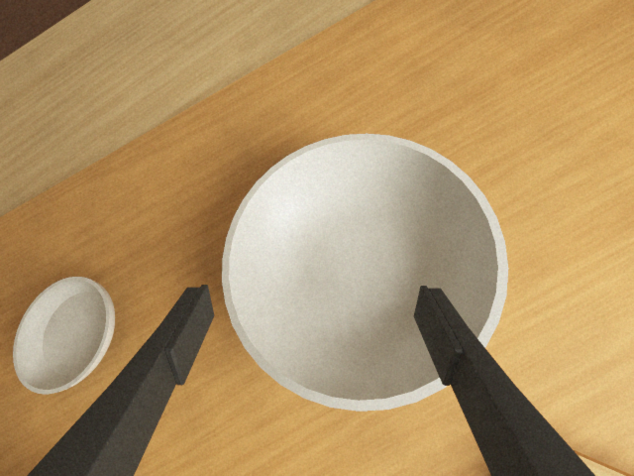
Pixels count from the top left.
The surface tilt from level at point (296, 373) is 65°.
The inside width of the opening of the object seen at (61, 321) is 51 mm.
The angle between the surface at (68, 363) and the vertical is 90°.
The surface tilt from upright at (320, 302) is 90°.
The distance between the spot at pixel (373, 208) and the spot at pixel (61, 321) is 171 mm.
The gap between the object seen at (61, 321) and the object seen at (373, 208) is 69 mm.
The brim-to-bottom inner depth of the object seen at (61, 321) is 8 mm.
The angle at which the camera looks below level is 69°.
